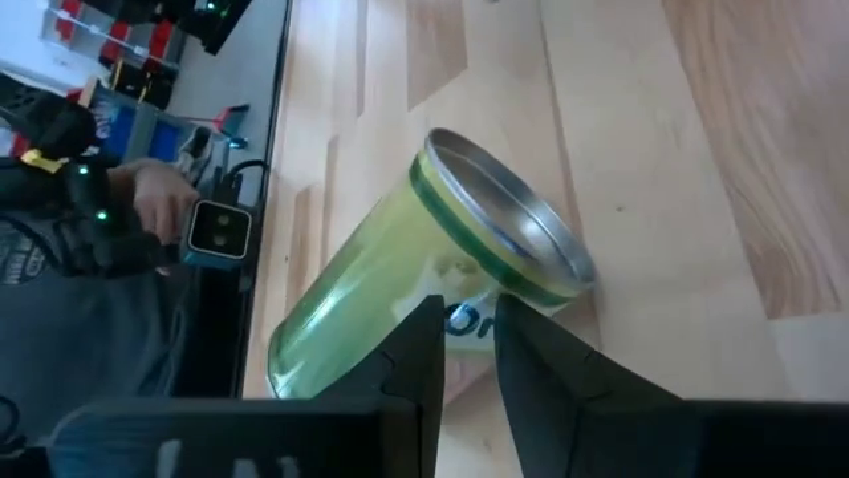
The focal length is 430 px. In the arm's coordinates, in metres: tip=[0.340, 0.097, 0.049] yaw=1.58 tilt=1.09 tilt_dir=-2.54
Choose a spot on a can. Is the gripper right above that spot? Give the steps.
Can: pixel (460, 238)
Where the gripper would land: (476, 316)
Offset right in the picture: about 0.004 m
Offset up in the picture: about 0.017 m
Picture right, in the arm's axes = (cos(yaw), sin(yaw)) = (cos(1.58), sin(1.58)) = (-0.009, 1.000)
Picture up, in the arm's axes = (-sin(yaw), cos(yaw)) = (-1.000, -0.009)
Move = offset right * picture right + offset up * picture up = 0.004 * (-0.009, 1.000) + 0.017 * (-1.000, -0.009) = (-0.017, 0.004) m
Goal = tip + move = (0.340, 0.097) + (-0.017, 0.004) = (0.323, 0.101) m
Distance to move = sqrt((-0.017)^2 + 0.004^2) = 0.017 m
Lined up (within 0.02 m)? 0.017 < 0.02, so yes
